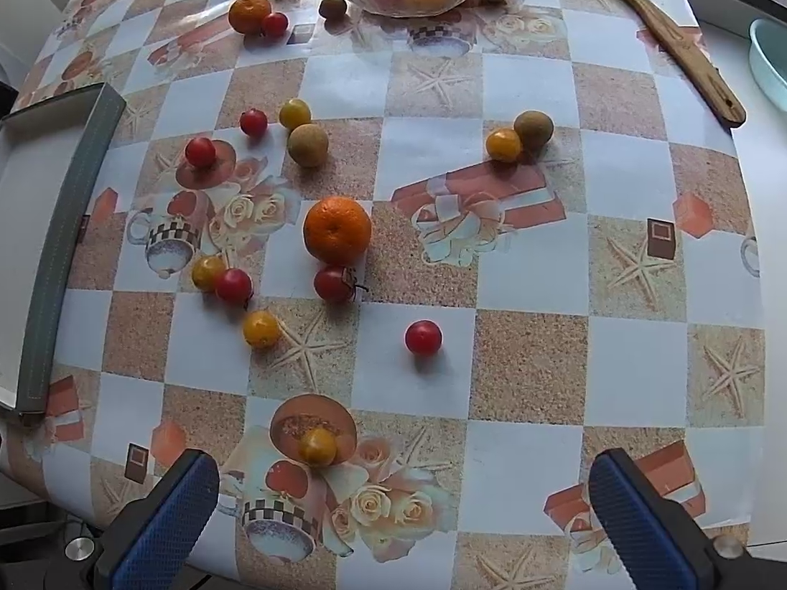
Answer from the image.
Could you figure out which of the white tray and the red tomato located at 422,338 is farther away? Answer: the white tray
Could you tell me the width of the orange located at 339,227? Answer: 3.8 cm
What depth would a depth sensor at the camera report for the long wooden stick? Answer: 24.1 cm
